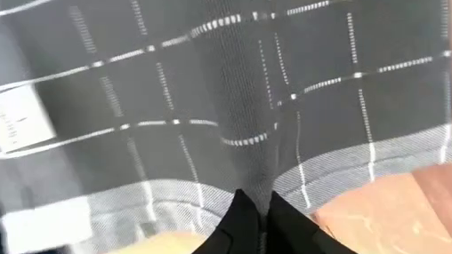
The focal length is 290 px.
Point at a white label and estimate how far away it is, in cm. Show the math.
Position in the image: (15, 112)
Endpoints: (7, 92), (28, 144)
Apparent span = sqrt((28 - 7)^2 + (144 - 92)^2) = 56 px
Real span ≈ 2.9 cm
Depth = focal length * real span / apparent span = 290 * 2.9 / 56 = 15.0 cm
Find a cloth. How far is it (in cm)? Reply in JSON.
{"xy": [165, 62], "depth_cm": 13.9}
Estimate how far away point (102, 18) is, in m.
0.133
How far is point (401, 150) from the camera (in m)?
0.148
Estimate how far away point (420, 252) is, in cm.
16.7
